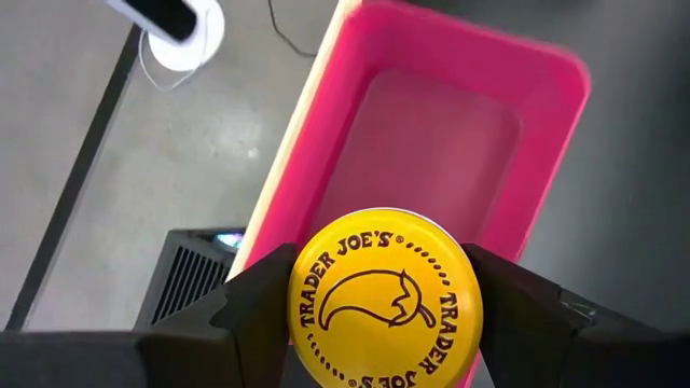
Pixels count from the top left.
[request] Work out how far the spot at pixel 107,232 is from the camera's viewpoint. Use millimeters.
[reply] The camera is 1270mm from the spot at pixel 107,232.
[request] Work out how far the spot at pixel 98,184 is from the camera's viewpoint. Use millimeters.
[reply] The camera is 1290mm from the spot at pixel 98,184.
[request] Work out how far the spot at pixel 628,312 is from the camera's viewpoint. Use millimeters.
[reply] The camera is 209mm from the spot at pixel 628,312.
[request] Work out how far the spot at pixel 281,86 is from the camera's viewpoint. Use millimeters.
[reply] The camera is 1159mm from the spot at pixel 281,86.
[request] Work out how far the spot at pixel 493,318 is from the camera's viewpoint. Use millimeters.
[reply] The camera is 83mm from the spot at pixel 493,318.
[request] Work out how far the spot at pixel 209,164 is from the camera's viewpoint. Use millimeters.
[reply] The camera is 1198mm from the spot at pixel 209,164.
